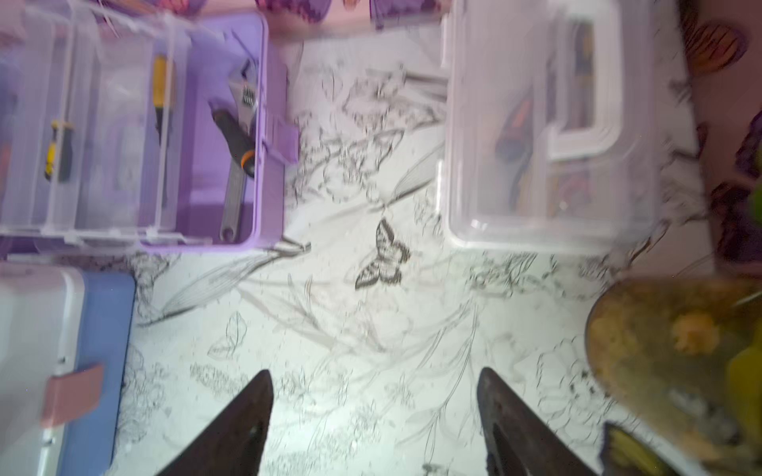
To aim directly at the pink latch near (72,390), the end effector must shift, in its own camera frame, down.
Seen from the wrist camera, the pink latch near (72,390) is offset from the fingertips by 348 millimetres to the left.
